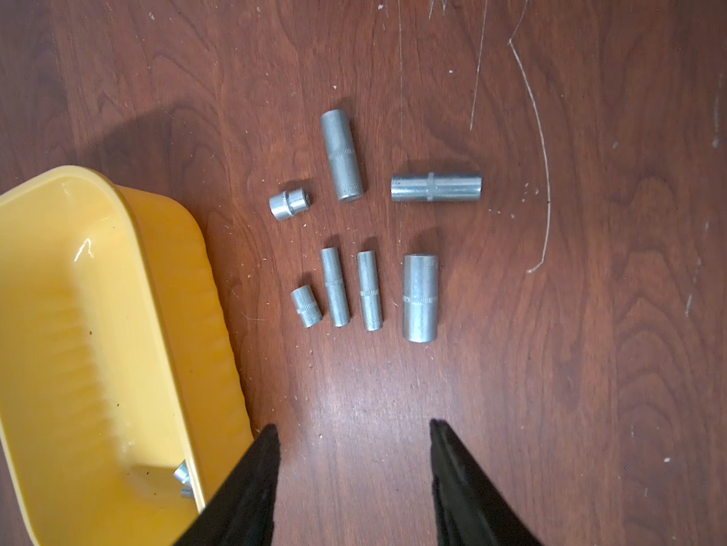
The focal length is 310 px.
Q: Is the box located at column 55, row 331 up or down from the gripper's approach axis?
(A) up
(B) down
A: B
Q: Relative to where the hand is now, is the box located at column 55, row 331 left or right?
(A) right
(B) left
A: B
